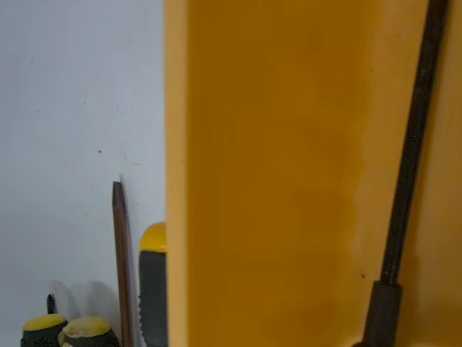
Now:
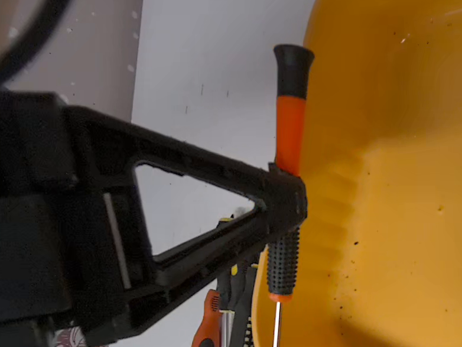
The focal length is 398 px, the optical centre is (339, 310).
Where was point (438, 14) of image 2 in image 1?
out of view
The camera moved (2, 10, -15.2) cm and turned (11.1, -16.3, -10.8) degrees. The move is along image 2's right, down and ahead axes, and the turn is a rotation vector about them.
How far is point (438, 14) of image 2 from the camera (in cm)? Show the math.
In image 1: out of view, so can't triangulate
Depth by eye ≈ 23.8 cm
